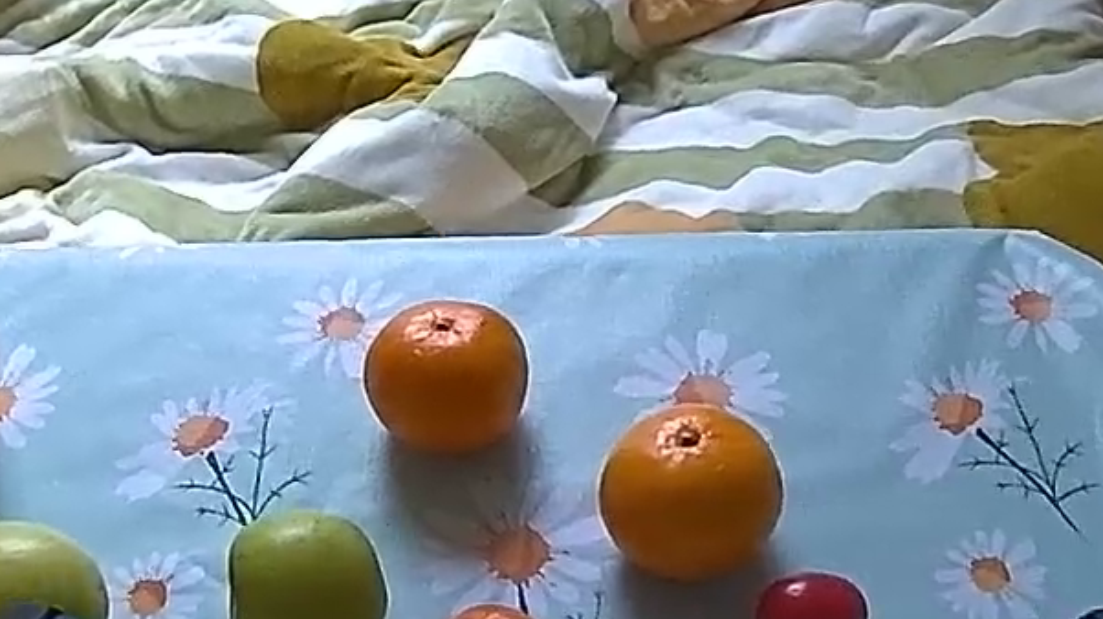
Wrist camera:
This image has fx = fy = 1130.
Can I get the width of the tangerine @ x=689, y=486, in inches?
2.2 inches.
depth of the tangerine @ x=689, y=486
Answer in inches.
13.3 inches.
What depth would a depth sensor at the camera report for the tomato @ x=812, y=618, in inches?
13.0 inches.
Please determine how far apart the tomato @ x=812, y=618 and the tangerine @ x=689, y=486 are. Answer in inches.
2.2 inches.
